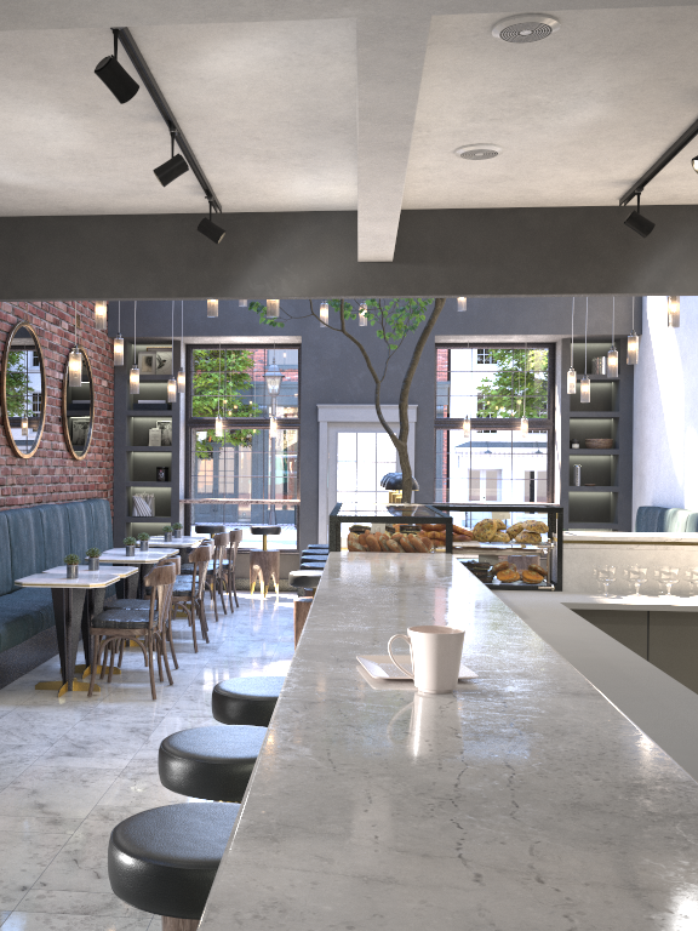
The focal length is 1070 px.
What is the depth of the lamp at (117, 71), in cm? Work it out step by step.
Edges: (113, 29), (135, 94)
True size ≈ 22.9 cm
Size in pixels = √((135 − 113)² + (94 − 29)²) = 69 px
Distance = focal length × true size / size in pixels = 1070 × 22.9 / 69 = 355.1 cm
